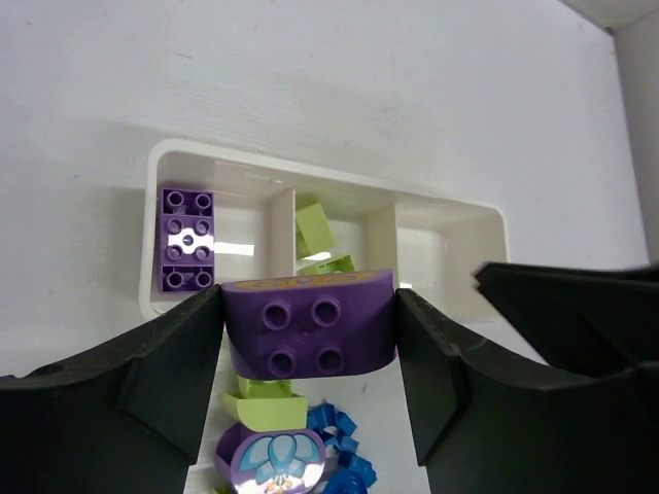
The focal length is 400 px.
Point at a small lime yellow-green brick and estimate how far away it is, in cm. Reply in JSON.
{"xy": [314, 237], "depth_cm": 27.2}
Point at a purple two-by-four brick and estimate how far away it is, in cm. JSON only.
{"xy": [186, 231], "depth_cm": 23.8}
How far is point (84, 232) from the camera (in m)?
0.232
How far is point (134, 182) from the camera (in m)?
0.250
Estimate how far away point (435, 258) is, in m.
0.374
